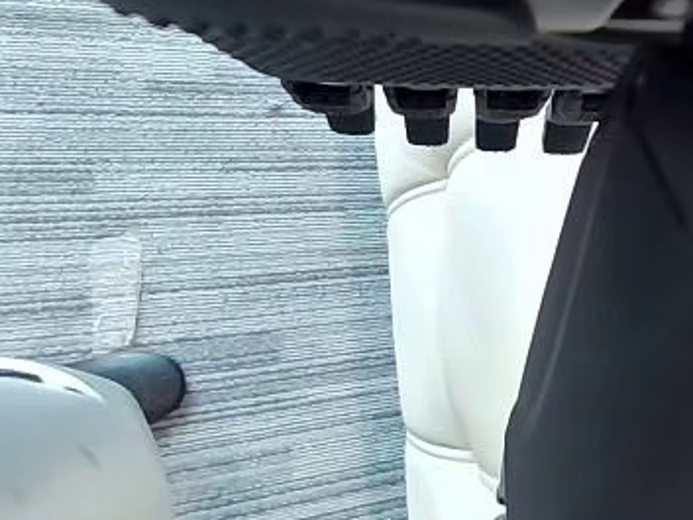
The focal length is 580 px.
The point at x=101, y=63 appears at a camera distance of 59.0 cm.
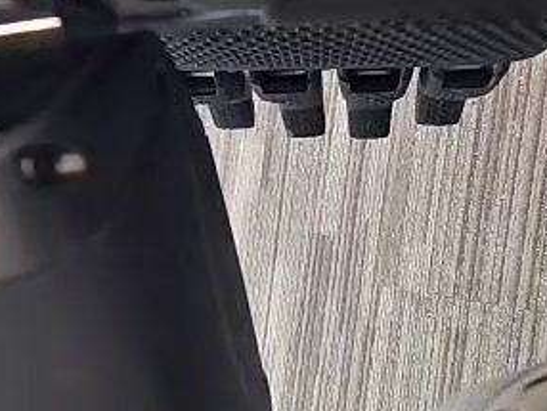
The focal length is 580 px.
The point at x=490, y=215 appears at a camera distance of 55.2 cm.
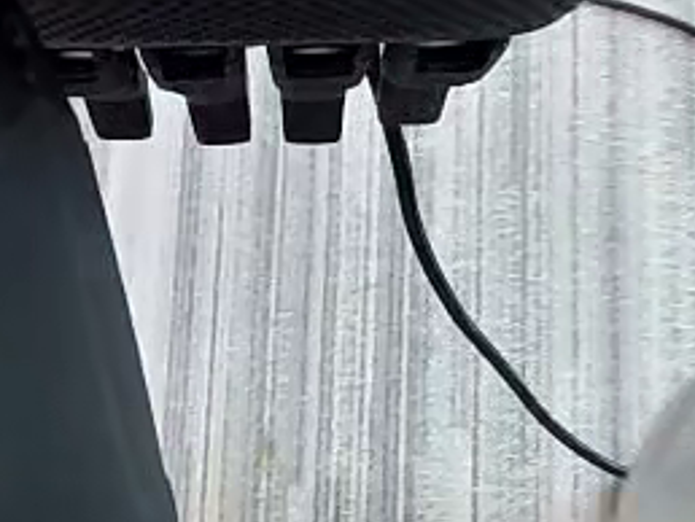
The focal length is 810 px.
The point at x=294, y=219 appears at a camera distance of 64.9 cm.
